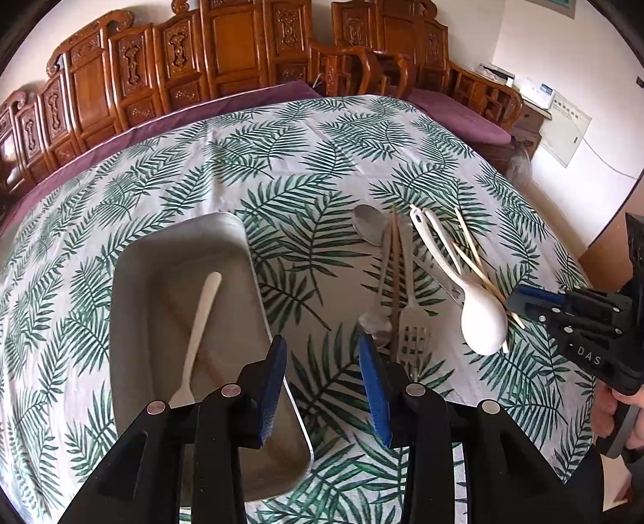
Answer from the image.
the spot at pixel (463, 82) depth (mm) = 975
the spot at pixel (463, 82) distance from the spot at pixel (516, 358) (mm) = 1455
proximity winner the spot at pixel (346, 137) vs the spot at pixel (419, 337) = spot at pixel (419, 337)
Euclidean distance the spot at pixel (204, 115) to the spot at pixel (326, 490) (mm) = 1019
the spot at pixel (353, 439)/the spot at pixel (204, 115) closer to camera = spot at pixel (353, 439)
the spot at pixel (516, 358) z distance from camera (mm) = 183
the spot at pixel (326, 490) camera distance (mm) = 125
